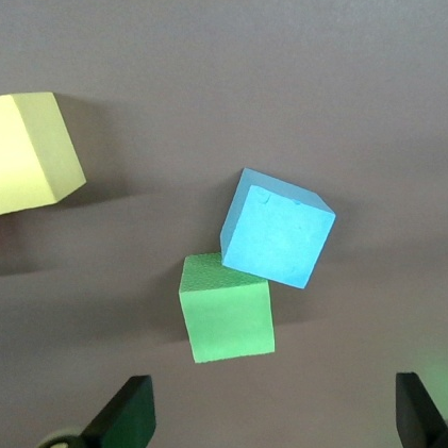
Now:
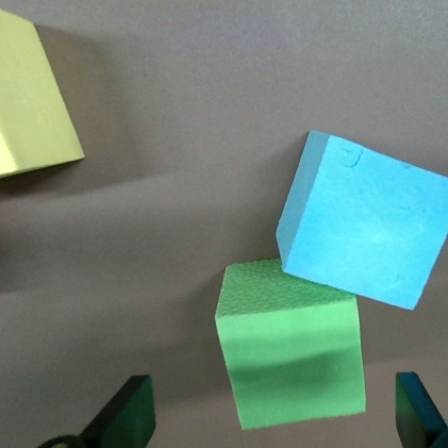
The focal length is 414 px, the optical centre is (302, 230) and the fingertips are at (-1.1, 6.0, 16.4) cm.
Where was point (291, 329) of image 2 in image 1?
[227, 300]
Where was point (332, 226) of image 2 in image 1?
[253, 237]
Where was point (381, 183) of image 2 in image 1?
[282, 213]
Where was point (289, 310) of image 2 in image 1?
[226, 288]
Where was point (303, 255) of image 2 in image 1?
[235, 255]
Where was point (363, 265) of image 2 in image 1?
[272, 261]
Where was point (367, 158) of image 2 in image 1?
[273, 198]
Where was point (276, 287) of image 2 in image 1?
[218, 273]
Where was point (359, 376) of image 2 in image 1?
[270, 329]
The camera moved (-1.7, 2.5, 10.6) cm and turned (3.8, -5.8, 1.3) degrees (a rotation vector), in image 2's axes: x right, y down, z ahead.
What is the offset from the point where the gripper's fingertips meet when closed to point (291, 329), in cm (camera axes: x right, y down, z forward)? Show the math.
Same point in image 1: (227, 300)
Lens distortion: small, but the parallax is too slight for a reliable depth
Depth: about 17.0 cm
Right of the camera = (x - centre x) * depth / focal length = (291 - 302) * 17.0 / 414 = -0.5 cm
Down from the camera = (y - centre y) * depth / focal length = (329 - 230) * 17.0 / 414 = 4.1 cm
From the fingertips = (right, down, depth) - fingertips = (-0.5, 4.1, 17.0) - (-1.1, 6.0, 16.4) = (0.6, -1.9, 0.6) cm
Is that point where the fingertips would close? maybe
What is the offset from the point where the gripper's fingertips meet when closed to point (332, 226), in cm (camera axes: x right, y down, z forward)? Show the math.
Same point in image 1: (253, 237)
Lens distortion: small
Corrected for the turn = (253, 237) rotated by (-3.8, 5.8, -1.3) degrees = (296, 265)
Parallax in y = 265 - 226 = 39 px
Pixels from centre = 265 - 230 = 35 px
Depth = (focal length * move down - pixels from centre * move ahead) / parallax = (414 * 2.5 - 35 * 10.6) / 39 = (1035 - 371) / 39 = 664 / 39 = 17.0 cm
Right of the camera = (x - centre x) * depth / focal length = (332 - 302) * 17.0 / 414 = 1.2 cm
Down from the camera = (y - centre y) * depth / focal length = (226 - 230) * 17.0 / 414 = -0.2 cm
From the fingertips = (right, down, depth) - fingertips = (1.2, -0.2, 17.0) - (-1.1, 6.0, 16.4) = (2.3, -6.2, 0.6) cm
Is that point where the fingertips would close? no
